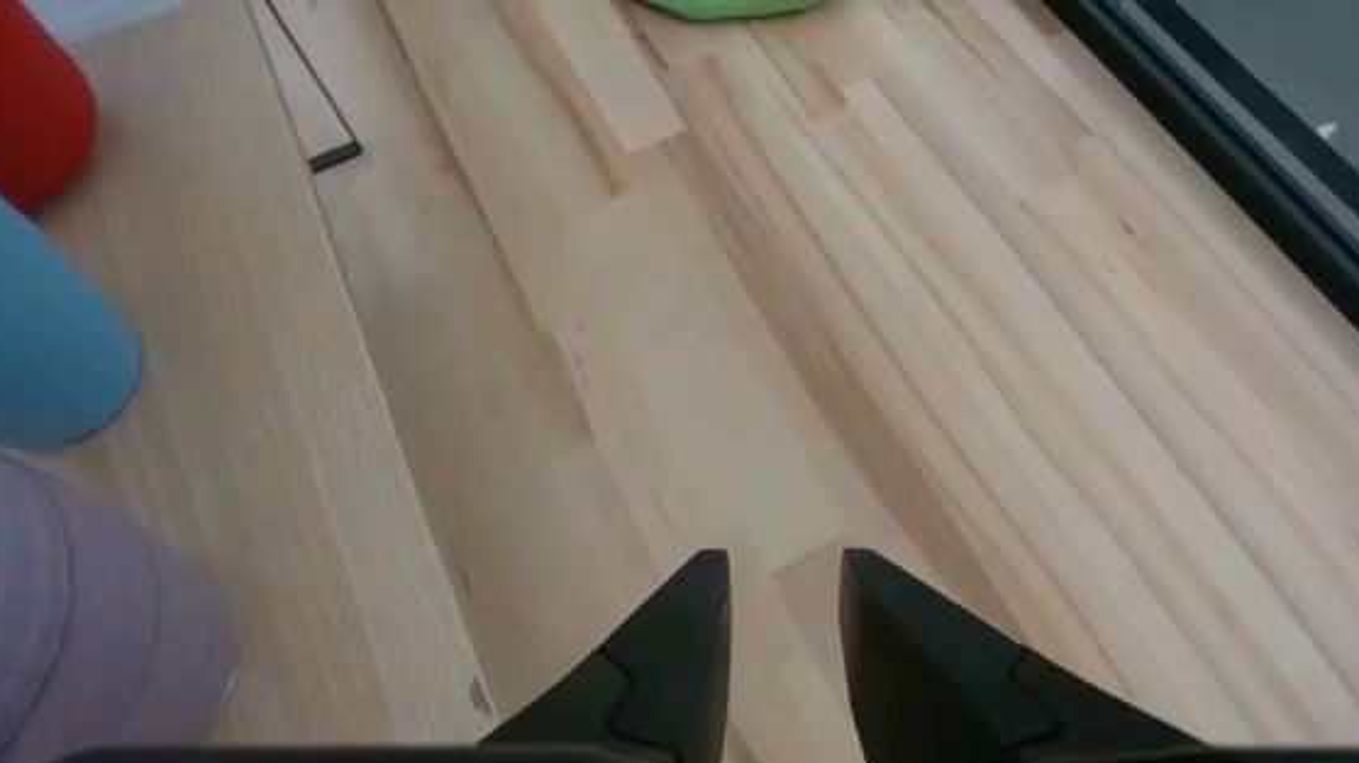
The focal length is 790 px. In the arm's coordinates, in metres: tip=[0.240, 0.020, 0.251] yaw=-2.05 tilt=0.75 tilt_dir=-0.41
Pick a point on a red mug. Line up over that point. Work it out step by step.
Red mug: at (20, 93)
Where the gripper would land: (782, 710)
Offset right in the image ≈ -0.263 m
Offset up in the image ≈ 0.190 m
Image right, in the arm's axes = (cos(yaw), sin(yaw)) = (cos(-2.05), sin(-2.05)) = (-0.461, -0.887)
Image up, in the arm's axes = (-sin(yaw), cos(yaw)) = (0.887, -0.461)
Move = offset right × image right + offset up × image up = -0.263 × (-0.461, -0.887) + 0.190 × (0.887, -0.461) = (0.290, 0.146) m
Goal = tip + move = (0.240, 0.020) + (0.290, 0.146) = (0.530, 0.166) m
Distance to move = √(0.290² + 0.146²) = 0.325 m
Lined up before moving (within 0.02 m)? 0.325 ≥ 0.02, so no
